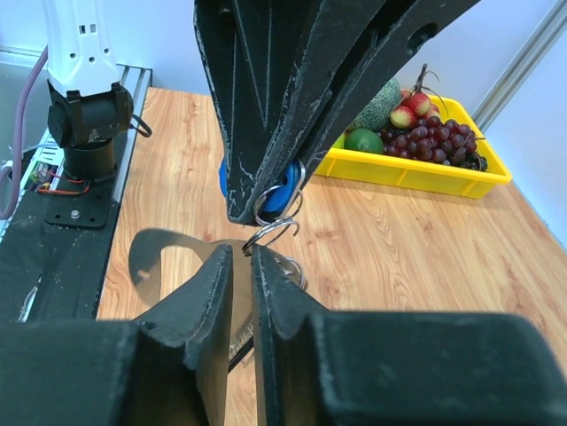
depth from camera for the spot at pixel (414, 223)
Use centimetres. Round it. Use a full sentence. From where the picture was taken, the spot at pixel (414, 223) is about 62 centimetres away.
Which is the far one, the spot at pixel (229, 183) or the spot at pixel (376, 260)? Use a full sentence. Of the spot at pixel (229, 183) and the spot at pixel (376, 260), the one sitting further away is the spot at pixel (376, 260).
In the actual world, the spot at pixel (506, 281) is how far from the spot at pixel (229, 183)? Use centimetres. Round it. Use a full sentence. The Euclidean distance from the spot at pixel (506, 281) to the spot at pixel (229, 183) measures 57 centimetres.
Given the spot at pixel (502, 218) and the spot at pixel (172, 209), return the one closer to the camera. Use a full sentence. Between the spot at pixel (172, 209) and the spot at pixel (502, 218), the nearer to the camera turns out to be the spot at pixel (172, 209).
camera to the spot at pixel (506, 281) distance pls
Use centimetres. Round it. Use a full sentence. The image puts the spot at pixel (506, 281) at a depth of 59 centimetres.
